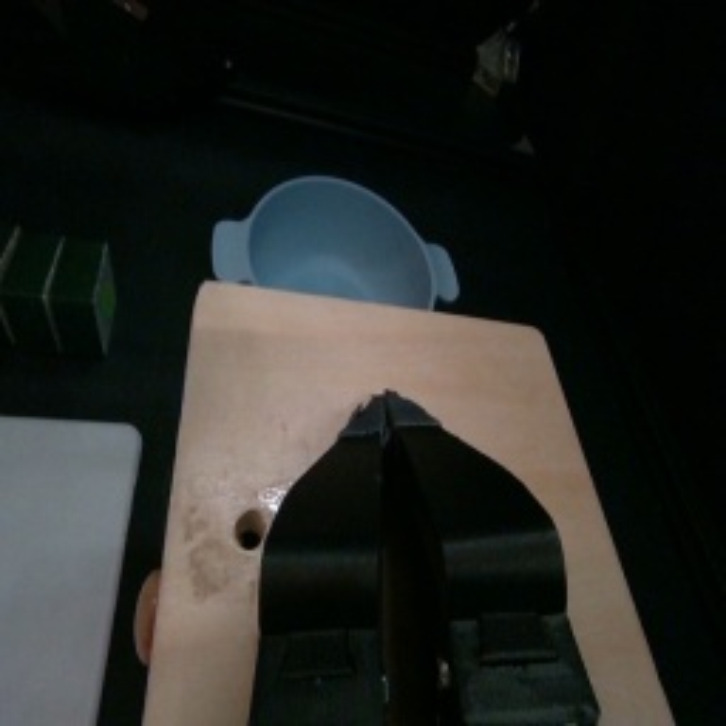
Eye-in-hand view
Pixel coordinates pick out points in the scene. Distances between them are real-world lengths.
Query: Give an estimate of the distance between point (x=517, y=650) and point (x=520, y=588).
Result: 0.7 centimetres
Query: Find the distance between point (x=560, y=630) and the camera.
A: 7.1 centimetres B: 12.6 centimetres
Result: A: 7.1 centimetres
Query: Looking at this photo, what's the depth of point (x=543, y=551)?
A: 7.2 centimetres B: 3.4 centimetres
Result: A: 7.2 centimetres
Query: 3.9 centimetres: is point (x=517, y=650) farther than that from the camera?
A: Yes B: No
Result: A: Yes
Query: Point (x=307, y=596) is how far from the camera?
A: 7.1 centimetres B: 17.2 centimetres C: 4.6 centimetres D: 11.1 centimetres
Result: A: 7.1 centimetres
